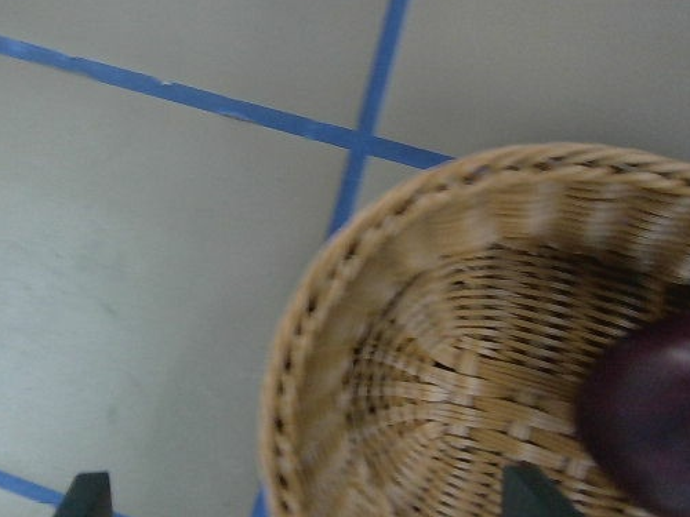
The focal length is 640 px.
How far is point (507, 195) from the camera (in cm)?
27.1
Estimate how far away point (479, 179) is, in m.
0.260
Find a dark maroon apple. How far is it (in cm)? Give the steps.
Position in the image: (636, 396)
Edge pixels: (635, 332), (635, 501)
Size in pixels = 501 − 332 = 169 px
Real size ≈ 7.3 cm
Distance from the camera = focal length × real size / size in pixels = 640 × 7.3 / 169 = 27.6 cm
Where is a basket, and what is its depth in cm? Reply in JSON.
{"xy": [447, 324], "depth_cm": 31.5}
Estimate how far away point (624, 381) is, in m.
0.275
